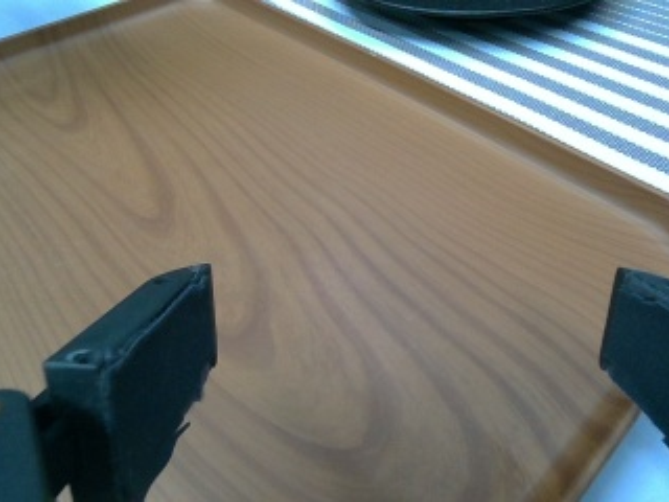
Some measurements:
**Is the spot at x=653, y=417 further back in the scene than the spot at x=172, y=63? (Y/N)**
N.

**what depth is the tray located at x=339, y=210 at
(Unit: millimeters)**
I'd estimate 188 millimetres.

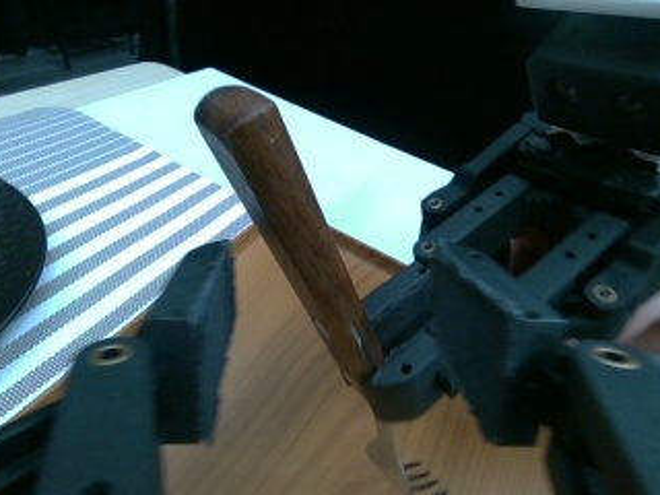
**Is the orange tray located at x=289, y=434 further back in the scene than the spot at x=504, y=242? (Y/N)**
Y.

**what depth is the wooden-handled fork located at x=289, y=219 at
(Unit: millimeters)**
I'd estimate 103 millimetres.

